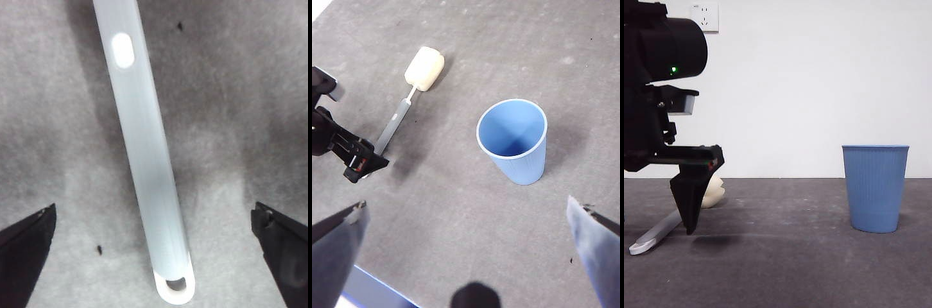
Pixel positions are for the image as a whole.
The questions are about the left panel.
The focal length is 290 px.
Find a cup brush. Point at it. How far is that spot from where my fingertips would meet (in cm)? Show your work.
Where the fingertips would meet: pixel (155, 213), depth ~ 13.3 cm
Cup brush: pixel (145, 160), depth ~ 13.3 cm
Forward = object depth - fingertip depth = 13.3 - 13.3 = 0.0 cm
Right of the fingertips ~ -0.4 cm
Down from the fingertips ~ -2.4 cm
Straight-line distance = sqrt(forward**2 + right**2 + down**2) = sqrt(0.0**2 + (-0.4)**2 + (-2.4)**2) = 2.4 cm
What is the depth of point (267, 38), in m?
0.15
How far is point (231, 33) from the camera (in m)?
0.15
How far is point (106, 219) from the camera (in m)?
0.15
